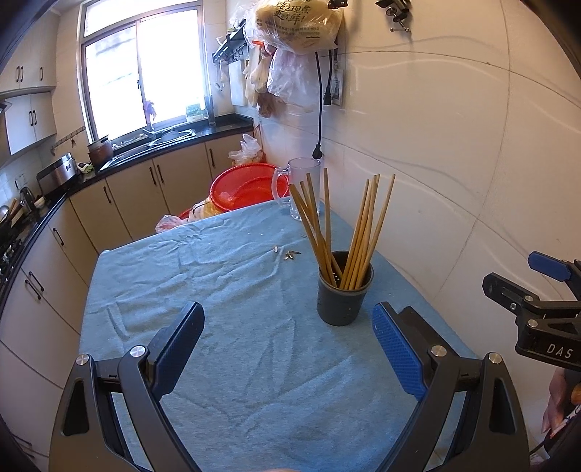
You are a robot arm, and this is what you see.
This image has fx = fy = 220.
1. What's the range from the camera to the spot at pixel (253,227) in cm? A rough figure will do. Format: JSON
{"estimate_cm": 57}
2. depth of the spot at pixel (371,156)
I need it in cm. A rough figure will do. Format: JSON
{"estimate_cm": 55}
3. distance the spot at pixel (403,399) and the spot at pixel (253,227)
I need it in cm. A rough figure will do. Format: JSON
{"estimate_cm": 50}
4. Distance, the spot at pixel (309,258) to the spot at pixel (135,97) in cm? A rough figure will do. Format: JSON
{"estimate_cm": 203}
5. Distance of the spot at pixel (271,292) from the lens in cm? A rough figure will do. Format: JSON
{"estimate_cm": 41}
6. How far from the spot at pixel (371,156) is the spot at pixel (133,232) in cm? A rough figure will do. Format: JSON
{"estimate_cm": 161}
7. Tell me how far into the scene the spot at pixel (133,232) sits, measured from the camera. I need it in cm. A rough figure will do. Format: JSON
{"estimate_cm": 137}
